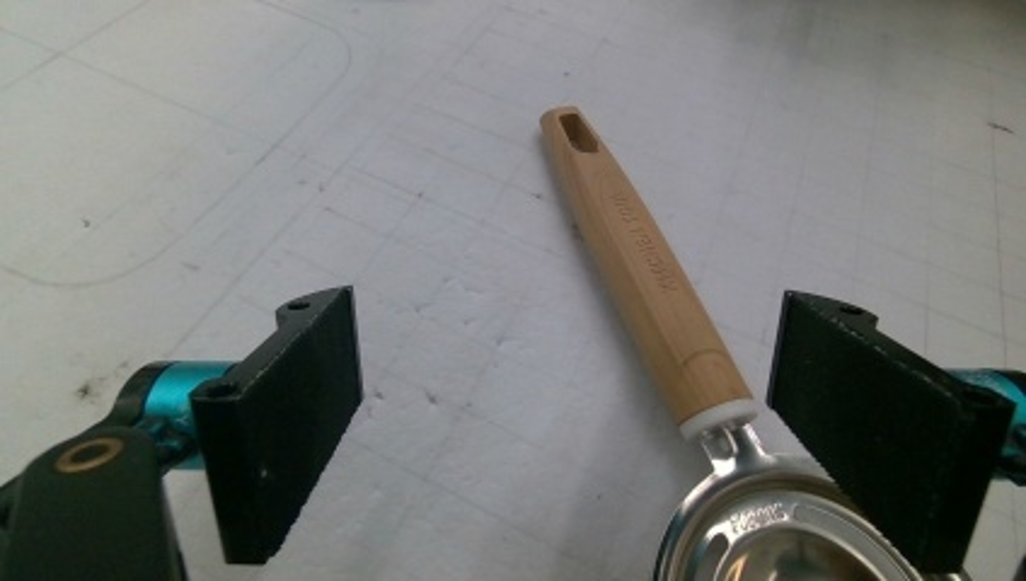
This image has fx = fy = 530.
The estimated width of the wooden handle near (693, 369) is 0.02 metres.
